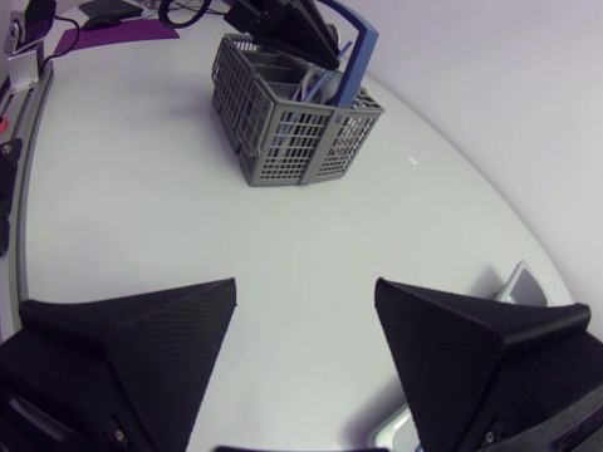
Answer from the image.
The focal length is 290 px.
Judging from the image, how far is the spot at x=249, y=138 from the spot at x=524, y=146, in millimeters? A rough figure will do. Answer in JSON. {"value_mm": 667}
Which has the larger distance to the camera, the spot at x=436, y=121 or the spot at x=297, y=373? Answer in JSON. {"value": "spot at x=436, y=121"}
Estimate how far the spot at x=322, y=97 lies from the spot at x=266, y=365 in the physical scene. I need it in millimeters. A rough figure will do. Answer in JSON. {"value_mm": 264}
